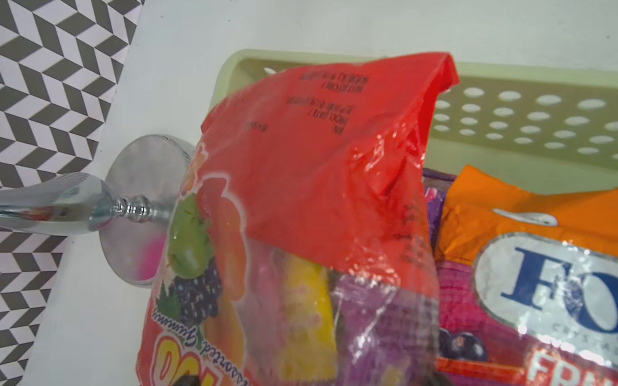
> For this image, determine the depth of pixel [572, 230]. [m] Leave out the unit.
0.121
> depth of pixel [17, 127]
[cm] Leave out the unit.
31.3
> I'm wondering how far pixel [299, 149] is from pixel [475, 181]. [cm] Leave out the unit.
9.0
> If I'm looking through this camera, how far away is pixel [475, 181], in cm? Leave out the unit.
14.9
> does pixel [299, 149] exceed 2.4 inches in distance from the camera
Yes.
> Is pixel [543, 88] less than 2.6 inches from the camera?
No.
